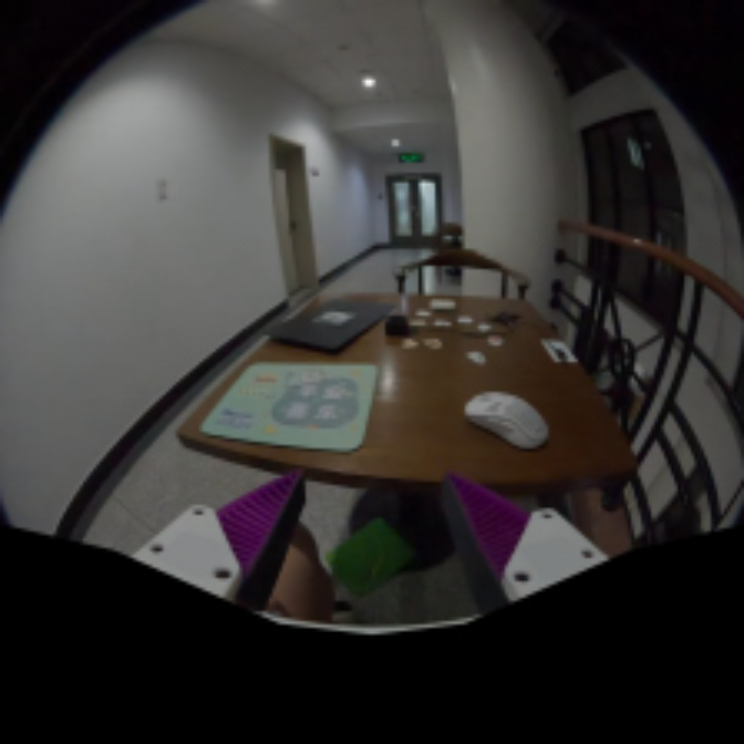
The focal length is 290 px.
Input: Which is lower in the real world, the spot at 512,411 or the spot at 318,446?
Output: It's the spot at 318,446.
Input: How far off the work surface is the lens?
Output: The camera is at 11 in.
